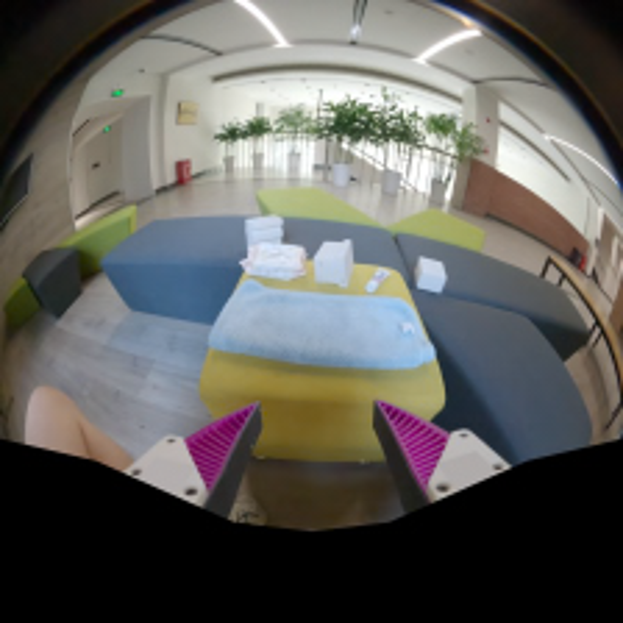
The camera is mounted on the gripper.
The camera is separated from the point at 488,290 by 69.4 cm.
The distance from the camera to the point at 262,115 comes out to 458.7 cm.
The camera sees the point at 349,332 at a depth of 41.9 cm.
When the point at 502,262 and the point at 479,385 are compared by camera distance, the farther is the point at 502,262.
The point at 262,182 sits 405.1 cm from the camera.
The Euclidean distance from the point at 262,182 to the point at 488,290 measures 437.5 cm.
